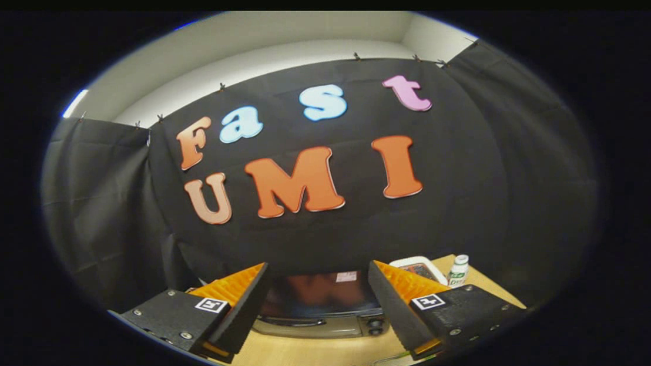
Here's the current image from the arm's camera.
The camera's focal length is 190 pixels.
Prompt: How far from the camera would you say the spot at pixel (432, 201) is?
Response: ~671 mm

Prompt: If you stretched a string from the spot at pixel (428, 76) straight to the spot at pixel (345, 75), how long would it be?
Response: ~381 mm

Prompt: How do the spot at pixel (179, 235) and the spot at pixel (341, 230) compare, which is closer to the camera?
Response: the spot at pixel (341, 230)

